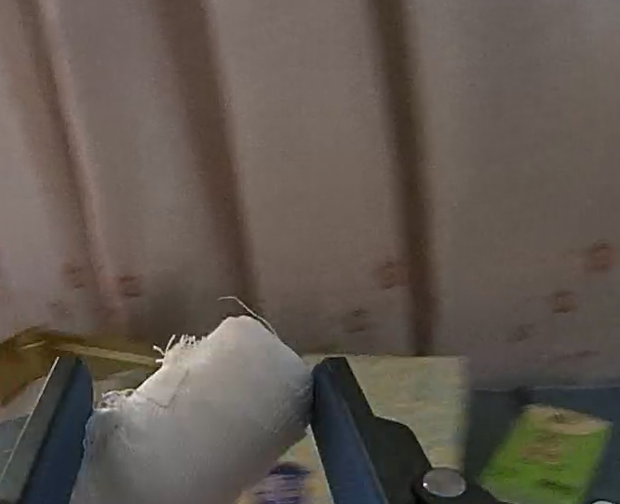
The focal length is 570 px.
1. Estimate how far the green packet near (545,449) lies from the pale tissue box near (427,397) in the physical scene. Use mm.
roughly 67 millimetres
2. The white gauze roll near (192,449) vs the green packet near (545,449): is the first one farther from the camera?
No
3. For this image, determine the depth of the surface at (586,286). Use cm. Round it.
It's 31 centimetres away.
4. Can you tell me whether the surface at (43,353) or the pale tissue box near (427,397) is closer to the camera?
The pale tissue box near (427,397).
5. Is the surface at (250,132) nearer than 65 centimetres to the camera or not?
Yes
